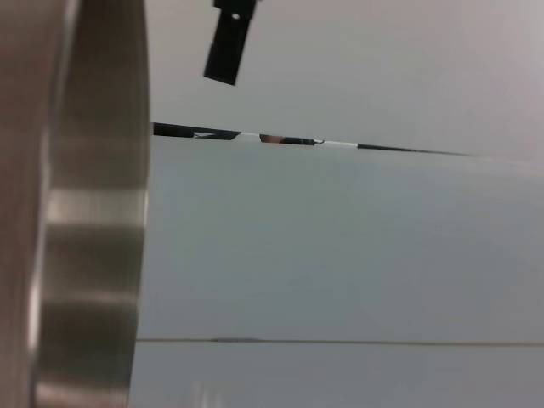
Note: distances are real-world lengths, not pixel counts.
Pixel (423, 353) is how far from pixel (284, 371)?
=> Around 15.8 cm.
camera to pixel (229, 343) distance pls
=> Around 54.7 cm.
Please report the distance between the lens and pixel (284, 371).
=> Around 53.0 cm.
